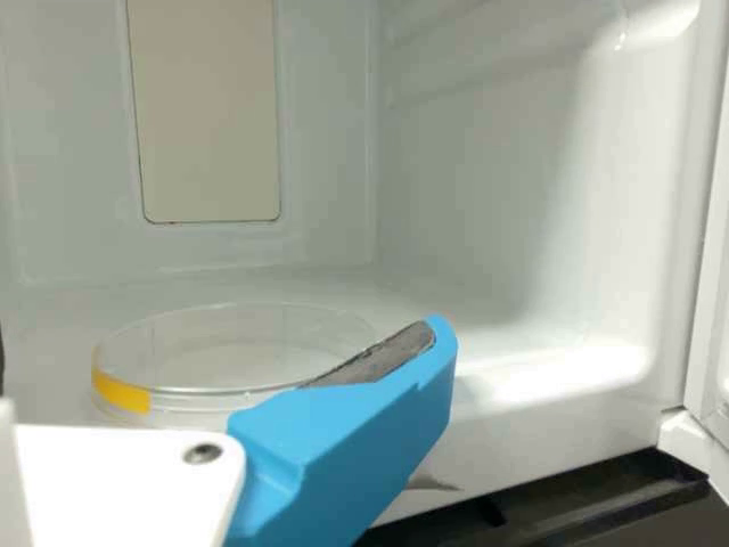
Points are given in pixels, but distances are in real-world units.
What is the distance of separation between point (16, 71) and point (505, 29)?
27.4 cm

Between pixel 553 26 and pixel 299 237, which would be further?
pixel 299 237

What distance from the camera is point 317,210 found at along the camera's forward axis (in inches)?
14.48

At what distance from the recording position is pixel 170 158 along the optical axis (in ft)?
1.096

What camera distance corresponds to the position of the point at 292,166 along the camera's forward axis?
0.355m

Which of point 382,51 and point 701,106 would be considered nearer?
point 701,106

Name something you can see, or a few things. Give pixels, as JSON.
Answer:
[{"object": "yellow strip", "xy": [120, 393]}, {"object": "clear petri dish", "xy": [228, 362]}]

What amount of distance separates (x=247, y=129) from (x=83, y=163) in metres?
0.103

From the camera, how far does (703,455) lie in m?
0.170

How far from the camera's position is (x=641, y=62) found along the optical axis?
6.74 inches

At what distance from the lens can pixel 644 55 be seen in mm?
171

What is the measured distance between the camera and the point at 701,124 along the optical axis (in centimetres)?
16.2

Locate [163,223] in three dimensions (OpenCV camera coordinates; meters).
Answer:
(-0.135, -0.032, 0.345)

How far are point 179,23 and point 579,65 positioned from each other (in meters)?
0.234

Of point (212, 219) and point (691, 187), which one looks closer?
point (691, 187)

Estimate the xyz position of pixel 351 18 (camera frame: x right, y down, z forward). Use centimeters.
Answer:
(-0.8, -16.4, 33.4)

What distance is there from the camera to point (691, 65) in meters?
0.159

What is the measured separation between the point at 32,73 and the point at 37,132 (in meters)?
0.034
